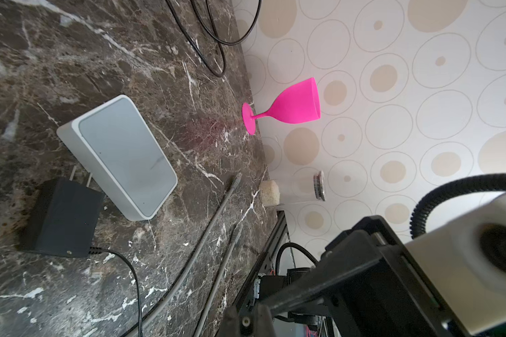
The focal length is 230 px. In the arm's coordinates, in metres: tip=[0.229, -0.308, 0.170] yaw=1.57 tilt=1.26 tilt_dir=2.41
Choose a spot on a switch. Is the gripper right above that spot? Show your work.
Switch: pixel (120, 155)
Spot straight below the gripper: (36, 301)
Error right in the picture ~ 0.026 m
Error up in the picture ~ 0.112 m
Picture right, in the arm's axes = (cos(yaw), sin(yaw)) = (cos(1.57), sin(1.57)) = (0.001, 1.000)
Picture up, in the arm's axes = (-sin(yaw), cos(yaw)) = (-1.000, 0.001)
Move = error right * picture right + error up * picture up = 0.026 * (0.001, 1.000) + 0.112 * (-1.000, 0.001) = (-0.112, 0.026) m
Target = tip + move = (0.229, -0.308) + (-0.112, 0.026) = (0.117, -0.282) m
Distance to move = sqrt((-0.112)**2 + 0.026**2) = 0.115 m
Lined up (within 0.02 m)? 0.115 >= 0.02, so no
